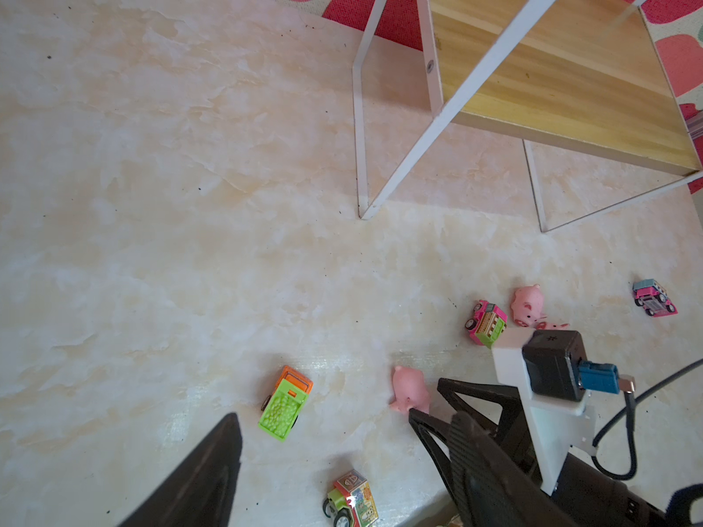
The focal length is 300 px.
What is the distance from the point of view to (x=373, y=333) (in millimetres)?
311

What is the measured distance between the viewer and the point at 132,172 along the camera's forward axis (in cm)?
27.1

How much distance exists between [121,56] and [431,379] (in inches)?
17.62

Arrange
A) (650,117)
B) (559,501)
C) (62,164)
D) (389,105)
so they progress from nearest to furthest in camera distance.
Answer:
(559,501), (62,164), (650,117), (389,105)

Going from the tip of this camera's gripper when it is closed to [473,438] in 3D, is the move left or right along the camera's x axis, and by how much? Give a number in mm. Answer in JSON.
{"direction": "right", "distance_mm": 35}

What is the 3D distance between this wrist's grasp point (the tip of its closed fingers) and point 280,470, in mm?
206

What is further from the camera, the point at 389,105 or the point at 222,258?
the point at 389,105

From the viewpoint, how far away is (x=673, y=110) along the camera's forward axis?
0.296 m

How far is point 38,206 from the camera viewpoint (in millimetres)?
241

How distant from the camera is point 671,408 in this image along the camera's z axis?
0.429 meters

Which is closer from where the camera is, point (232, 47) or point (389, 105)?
point (232, 47)

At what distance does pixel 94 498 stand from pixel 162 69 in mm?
361

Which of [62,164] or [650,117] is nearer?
[62,164]

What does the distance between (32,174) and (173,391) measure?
210mm

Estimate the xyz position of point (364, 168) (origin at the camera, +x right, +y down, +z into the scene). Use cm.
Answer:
(1.5, -10.7, 35.4)

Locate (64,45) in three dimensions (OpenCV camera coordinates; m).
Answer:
(-0.278, -0.197, 0.277)

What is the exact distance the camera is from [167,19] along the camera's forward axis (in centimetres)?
31.9

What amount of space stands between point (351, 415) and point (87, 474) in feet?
0.668

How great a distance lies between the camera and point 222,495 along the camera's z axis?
82 millimetres

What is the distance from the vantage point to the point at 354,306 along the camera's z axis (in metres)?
0.311

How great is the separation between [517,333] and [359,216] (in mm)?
196

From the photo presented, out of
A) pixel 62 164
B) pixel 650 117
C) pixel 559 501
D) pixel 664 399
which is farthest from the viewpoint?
pixel 664 399

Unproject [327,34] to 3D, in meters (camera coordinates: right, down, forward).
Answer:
(-0.032, -0.287, 0.389)

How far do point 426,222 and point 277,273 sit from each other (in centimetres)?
19.1

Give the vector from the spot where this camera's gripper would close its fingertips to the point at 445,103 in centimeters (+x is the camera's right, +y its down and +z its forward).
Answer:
(6.3, -14.6, 9.5)

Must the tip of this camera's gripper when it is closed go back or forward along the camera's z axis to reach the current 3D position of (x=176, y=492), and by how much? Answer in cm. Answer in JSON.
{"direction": "back", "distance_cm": 3.2}

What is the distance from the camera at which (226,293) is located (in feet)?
0.896
